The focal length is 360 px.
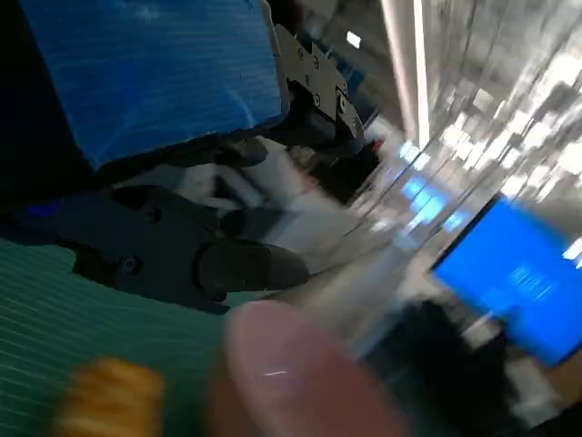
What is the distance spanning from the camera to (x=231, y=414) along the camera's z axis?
0.238 m

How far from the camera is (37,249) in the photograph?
0.348 metres

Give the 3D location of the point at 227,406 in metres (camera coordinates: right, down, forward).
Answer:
(-0.042, 0.127, 0.242)

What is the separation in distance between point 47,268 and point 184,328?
0.501ft

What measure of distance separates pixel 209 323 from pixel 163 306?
0.066 metres

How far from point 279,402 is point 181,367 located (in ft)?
0.357

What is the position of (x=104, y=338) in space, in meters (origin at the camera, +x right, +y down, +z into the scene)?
(-0.167, 0.106, 0.319)

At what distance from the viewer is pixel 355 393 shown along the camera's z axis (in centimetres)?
37.1

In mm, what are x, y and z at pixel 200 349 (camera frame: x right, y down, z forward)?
(-100, 144, 399)

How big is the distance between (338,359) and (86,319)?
257 mm

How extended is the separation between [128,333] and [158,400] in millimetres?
74

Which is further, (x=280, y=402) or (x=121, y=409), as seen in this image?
(x=280, y=402)

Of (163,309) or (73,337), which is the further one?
(163,309)

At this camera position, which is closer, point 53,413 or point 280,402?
point 53,413

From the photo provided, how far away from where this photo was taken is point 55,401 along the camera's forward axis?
0.247m

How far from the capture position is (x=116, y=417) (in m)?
0.234

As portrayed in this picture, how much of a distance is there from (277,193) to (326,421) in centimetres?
72.9

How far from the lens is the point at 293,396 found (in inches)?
14.94

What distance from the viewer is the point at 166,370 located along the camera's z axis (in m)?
0.340

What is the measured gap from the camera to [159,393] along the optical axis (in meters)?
0.312

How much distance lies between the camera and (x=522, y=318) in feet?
3.509
